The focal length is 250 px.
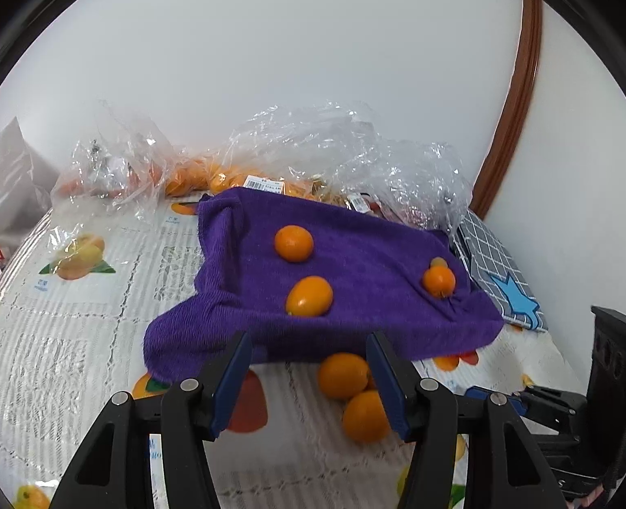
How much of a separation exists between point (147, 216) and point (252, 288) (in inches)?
6.46

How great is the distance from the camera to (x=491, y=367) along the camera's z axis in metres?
0.219

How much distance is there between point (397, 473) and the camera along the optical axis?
108 mm

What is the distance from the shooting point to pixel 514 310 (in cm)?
31.3

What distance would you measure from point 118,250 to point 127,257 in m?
0.018

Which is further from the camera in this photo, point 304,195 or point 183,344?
point 304,195

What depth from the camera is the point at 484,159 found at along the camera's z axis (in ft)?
1.976

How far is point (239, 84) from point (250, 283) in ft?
1.159

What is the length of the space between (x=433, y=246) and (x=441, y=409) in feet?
1.211

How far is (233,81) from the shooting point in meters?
0.338

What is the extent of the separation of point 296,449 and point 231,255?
0.163m

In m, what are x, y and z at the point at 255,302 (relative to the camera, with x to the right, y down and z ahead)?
(-0.047, 0.039, 0.195)

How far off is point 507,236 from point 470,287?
453 mm

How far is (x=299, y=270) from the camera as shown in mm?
250

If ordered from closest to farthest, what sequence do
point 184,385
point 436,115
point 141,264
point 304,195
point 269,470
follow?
point 184,385 < point 269,470 < point 141,264 < point 304,195 < point 436,115

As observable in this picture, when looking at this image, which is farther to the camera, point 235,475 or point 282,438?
point 282,438

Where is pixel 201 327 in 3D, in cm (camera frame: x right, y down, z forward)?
(-6.4, 4.1, 12.9)

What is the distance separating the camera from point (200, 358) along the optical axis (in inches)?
5.21

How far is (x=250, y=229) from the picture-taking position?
286mm

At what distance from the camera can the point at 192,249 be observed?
232 mm

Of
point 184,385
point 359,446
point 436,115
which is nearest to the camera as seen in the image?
point 184,385

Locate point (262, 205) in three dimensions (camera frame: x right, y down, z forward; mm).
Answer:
(-63, -62, 307)

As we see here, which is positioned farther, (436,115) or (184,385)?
(436,115)
